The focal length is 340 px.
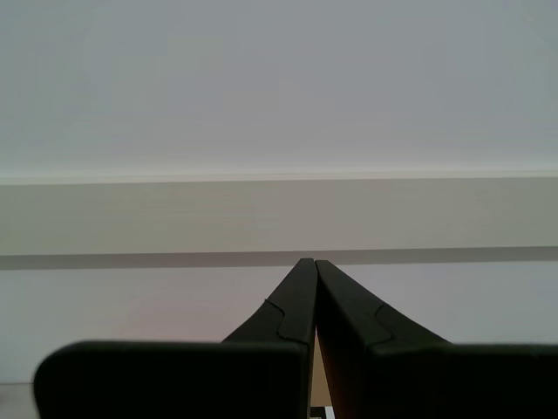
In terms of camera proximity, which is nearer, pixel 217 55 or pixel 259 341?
pixel 259 341

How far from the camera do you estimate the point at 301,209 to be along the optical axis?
36.0 cm

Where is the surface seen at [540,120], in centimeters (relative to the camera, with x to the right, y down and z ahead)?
(26.2, -9.3, 34.1)

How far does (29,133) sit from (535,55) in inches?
20.23

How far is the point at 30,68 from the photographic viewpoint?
0.328 meters

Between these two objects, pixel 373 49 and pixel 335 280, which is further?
pixel 373 49

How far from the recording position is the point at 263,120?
34.3 cm

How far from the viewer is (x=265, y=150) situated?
35.2cm

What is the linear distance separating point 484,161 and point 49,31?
452 mm

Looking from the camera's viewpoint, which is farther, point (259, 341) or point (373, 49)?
point (373, 49)

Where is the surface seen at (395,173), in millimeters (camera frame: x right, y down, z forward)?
(117, -40, 355)

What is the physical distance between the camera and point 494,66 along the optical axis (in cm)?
32.5

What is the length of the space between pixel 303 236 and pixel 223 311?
5.37 inches

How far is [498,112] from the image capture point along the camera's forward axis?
0.339 meters

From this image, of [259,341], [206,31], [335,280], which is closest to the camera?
[259,341]

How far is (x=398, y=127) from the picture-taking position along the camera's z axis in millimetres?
345

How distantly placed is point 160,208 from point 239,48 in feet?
0.601

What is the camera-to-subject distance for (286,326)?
0.207 ft

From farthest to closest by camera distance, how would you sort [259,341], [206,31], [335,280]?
[206,31] > [335,280] > [259,341]

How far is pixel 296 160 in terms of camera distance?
35.5 centimetres

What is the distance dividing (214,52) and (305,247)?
219 mm

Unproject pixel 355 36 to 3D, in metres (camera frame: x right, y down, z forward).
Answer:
(0.067, -0.166, 0.317)

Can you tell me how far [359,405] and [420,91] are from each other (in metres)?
0.335
